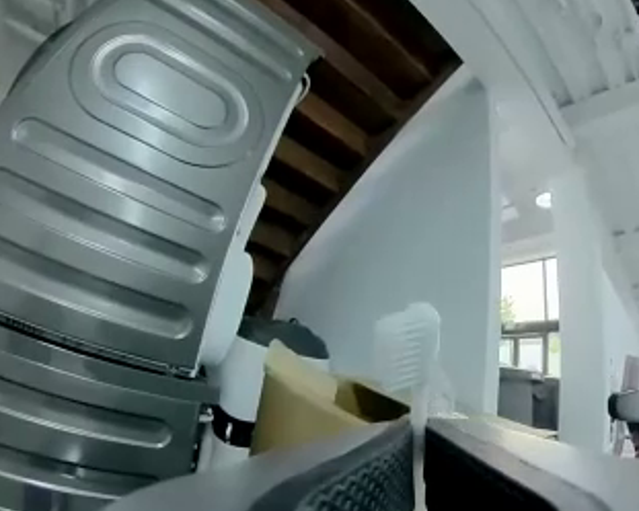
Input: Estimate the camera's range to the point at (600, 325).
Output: around 44.5 inches
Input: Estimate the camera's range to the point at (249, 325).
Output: around 49.5 inches
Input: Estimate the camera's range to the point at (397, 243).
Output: around 57.8 inches
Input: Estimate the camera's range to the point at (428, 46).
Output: around 55.4 inches
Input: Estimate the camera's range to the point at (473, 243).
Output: around 42.4 inches
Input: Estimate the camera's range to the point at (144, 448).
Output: around 17.0 inches
